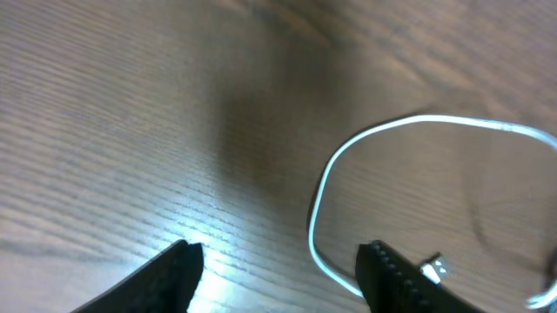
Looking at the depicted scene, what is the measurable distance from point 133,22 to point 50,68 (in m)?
0.058

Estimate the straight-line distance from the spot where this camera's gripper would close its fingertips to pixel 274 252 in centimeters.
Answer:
10.3

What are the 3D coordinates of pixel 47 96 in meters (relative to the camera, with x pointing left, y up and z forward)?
(0.144, 0.038, 0.173)

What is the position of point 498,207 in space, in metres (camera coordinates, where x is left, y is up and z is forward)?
(-0.169, -0.039, 0.217)

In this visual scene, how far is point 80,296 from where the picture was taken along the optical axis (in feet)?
0.580

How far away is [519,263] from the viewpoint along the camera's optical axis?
0.220m

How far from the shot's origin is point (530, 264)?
22.2 centimetres

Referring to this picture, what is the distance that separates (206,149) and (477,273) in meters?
0.223

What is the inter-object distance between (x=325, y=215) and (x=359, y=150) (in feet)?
0.168

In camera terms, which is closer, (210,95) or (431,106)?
(210,95)

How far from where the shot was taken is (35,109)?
0.172 metres

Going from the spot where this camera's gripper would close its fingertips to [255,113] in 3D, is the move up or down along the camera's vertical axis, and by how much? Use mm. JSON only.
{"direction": "up", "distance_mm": 63}

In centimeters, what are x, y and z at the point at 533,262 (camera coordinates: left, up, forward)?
(-20.0, -8.4, 22.2)

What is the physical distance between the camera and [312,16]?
0.195 meters

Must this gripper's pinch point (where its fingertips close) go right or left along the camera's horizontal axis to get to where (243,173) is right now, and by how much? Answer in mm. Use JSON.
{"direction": "left", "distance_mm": 24}

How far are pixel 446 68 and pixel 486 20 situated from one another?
0.050 metres

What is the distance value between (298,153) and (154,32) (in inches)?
4.82

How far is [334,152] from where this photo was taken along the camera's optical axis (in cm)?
19.8

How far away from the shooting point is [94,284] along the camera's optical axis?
0.583 feet

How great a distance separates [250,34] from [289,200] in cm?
11.5

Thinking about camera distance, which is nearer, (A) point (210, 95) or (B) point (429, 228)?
(A) point (210, 95)

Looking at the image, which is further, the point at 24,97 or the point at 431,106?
the point at 431,106

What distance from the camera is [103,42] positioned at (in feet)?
0.579

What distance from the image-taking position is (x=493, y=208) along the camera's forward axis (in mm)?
216

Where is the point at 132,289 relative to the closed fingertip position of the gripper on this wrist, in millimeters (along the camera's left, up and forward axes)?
(30, 6, -36)
